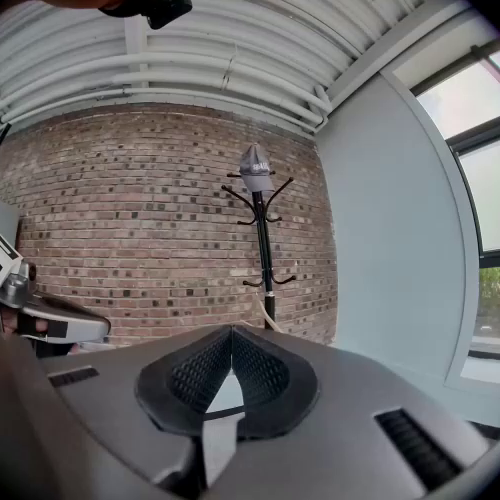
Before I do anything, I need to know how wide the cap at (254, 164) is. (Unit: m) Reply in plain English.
The real-world width of the cap at (254, 164) is close to 0.129 m.
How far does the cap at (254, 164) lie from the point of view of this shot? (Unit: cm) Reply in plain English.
From the lens, the cap at (254, 164) is about 60.6 cm away.
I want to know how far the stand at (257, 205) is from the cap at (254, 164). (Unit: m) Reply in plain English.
Going straight from the stand at (257, 205) to the cap at (254, 164) covers 0.231 m.
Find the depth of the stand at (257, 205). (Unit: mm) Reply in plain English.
The range from the camera to the stand at (257, 205) is 789 mm.
